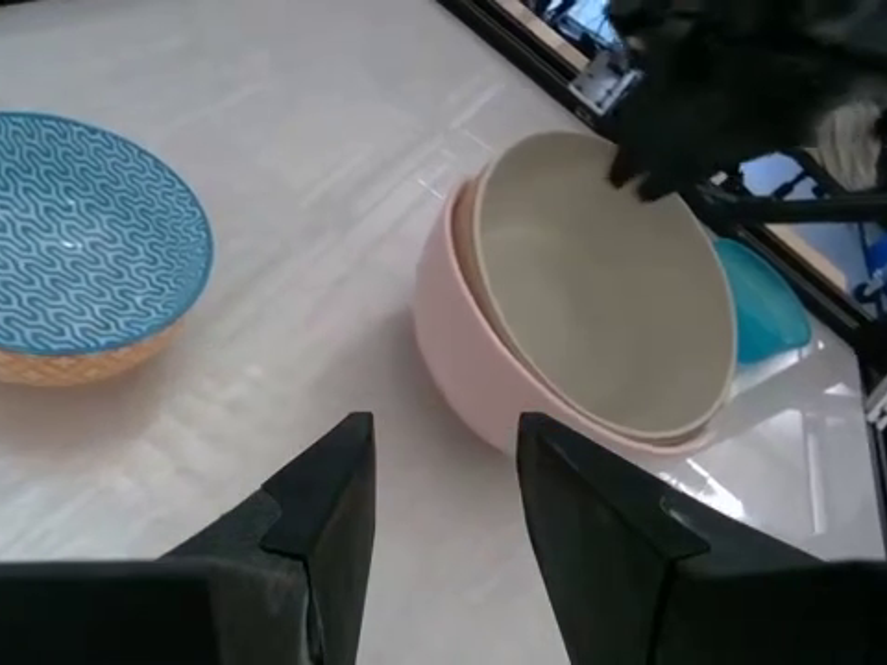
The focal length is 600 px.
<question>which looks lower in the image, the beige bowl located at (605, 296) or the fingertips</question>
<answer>the fingertips</answer>
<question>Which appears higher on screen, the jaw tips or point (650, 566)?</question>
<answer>the jaw tips</answer>
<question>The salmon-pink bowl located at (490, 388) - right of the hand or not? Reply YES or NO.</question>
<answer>YES</answer>
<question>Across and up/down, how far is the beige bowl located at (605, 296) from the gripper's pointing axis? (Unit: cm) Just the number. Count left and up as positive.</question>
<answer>-12.2, -4.7</answer>
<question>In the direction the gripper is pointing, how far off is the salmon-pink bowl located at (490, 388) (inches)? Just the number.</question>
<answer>6.0</answer>
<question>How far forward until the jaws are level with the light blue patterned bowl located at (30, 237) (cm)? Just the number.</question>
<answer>16.9</answer>
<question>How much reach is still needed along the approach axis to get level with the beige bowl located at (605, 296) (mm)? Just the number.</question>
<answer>264</answer>
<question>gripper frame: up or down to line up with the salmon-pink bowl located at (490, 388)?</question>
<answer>down</answer>
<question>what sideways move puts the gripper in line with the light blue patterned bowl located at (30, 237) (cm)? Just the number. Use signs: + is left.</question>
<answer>17.3</answer>
